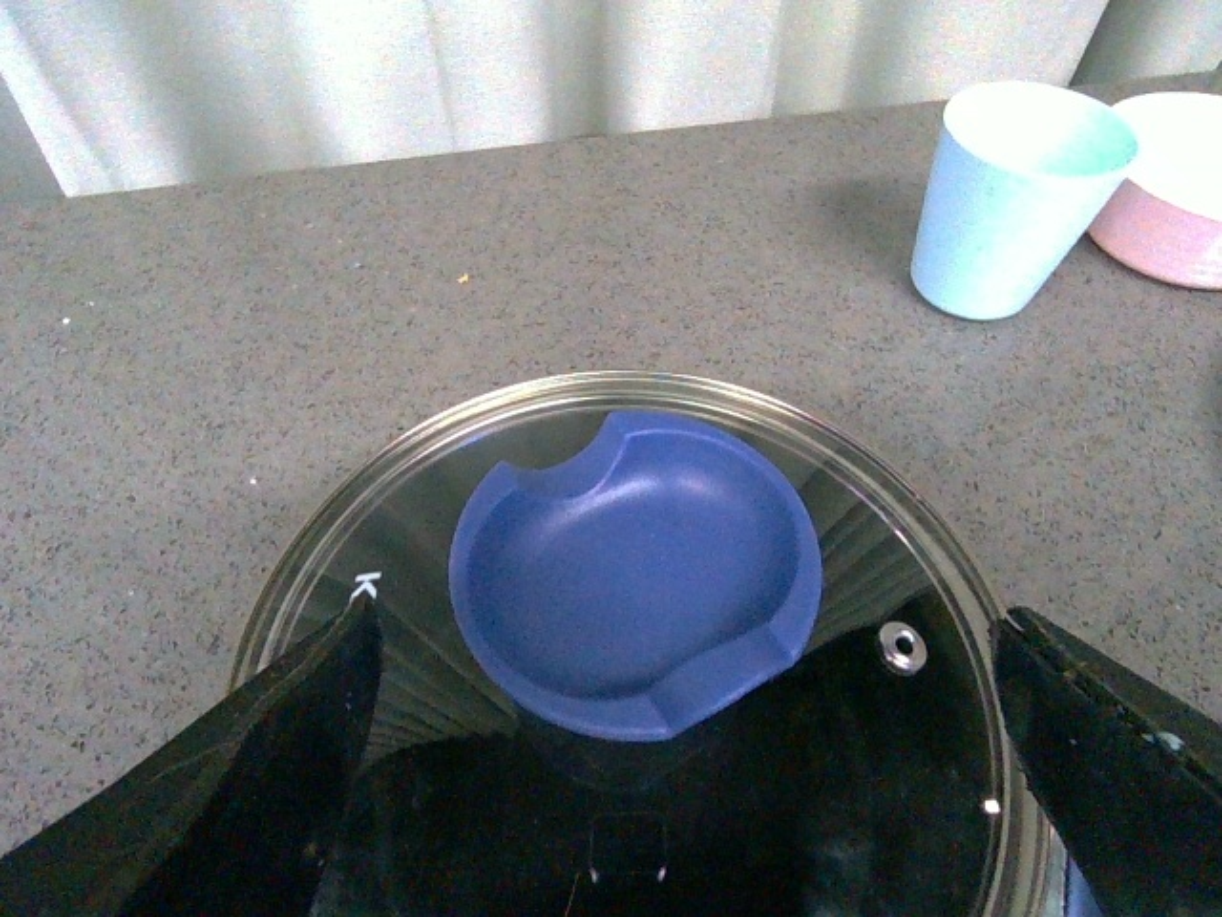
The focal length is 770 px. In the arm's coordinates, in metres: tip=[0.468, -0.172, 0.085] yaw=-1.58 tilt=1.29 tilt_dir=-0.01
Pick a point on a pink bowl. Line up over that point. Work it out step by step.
Pink bowl: pixel (1159, 228)
Going straight down, the gripper lands at: (666, 680)
Gap right in the image ≈ 0.252 m
Gap up in the image ≈ 0.277 m
Image right, in the arm's axes = (cos(yaw), sin(yaw)) = (cos(-1.58), sin(-1.58)) = (-0.009, -1.000)
Image up, in the arm's axes = (-sin(yaw), cos(yaw)) = (1.000, -0.009)
Move = gap right × image right + gap up × image up = 0.252 × (-0.009, -1.000) + 0.277 × (1.000, -0.009) = (0.275, -0.254) m
Target = tip + move = (0.468, -0.172) + (0.275, -0.254) = (0.743, -0.426) m
Distance to move = √(0.275² + (-0.254)²) = 0.374 m
Lined up to begin with (within 0.02 m)? 0.374 ≥ 0.02, so no
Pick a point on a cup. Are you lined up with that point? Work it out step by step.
Cup: pixel (990, 230)
Going straight down, the gripper lands at: (666, 680)
Gap right in the image ≈ 0.148 m
Gap up in the image ≈ 0.234 m
Image right, in the arm's axes = (cos(yaw), sin(yaw)) = (cos(-1.58), sin(-1.58)) = (-0.009, -1.000)
Image up, in the arm's axes = (-sin(yaw), cos(yaw)) = (1.000, -0.009)
Move = gap right × image right + gap up × image up = 0.148 × (-0.009, -1.000) + 0.234 × (1.000, -0.009) = (0.233, -0.150) m
Target = tip + move = (0.468, -0.172) + (0.233, -0.150) = (0.701, -0.322) m
Distance to move = √(0.233² + (-0.150)²) = 0.277 m
Lined up (within 0.02 m)? 0.277 ≥ 0.02, so no
